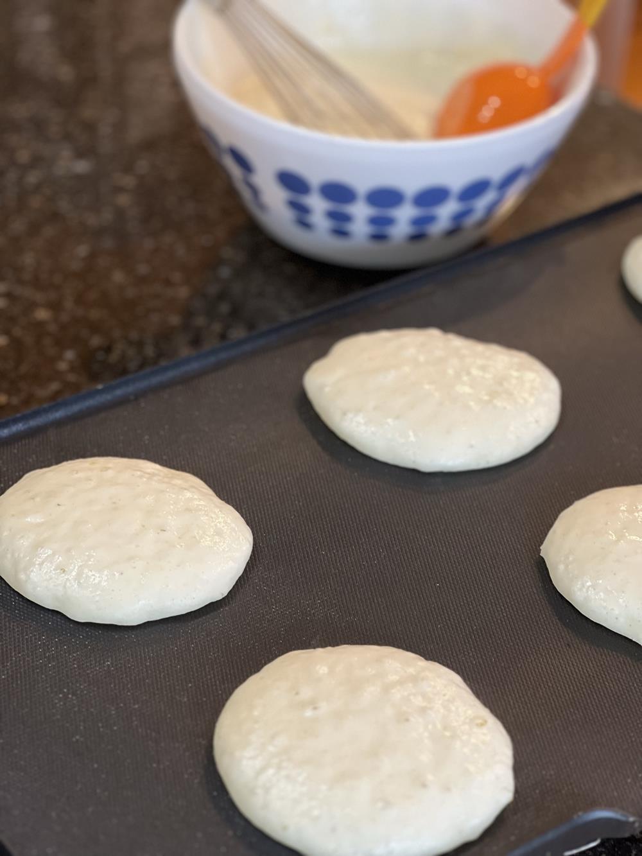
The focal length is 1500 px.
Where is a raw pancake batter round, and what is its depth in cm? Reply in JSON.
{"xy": [434, 400], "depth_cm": 60.3}
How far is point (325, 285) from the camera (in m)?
0.72
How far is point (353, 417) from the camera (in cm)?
59.9
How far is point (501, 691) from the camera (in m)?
0.53
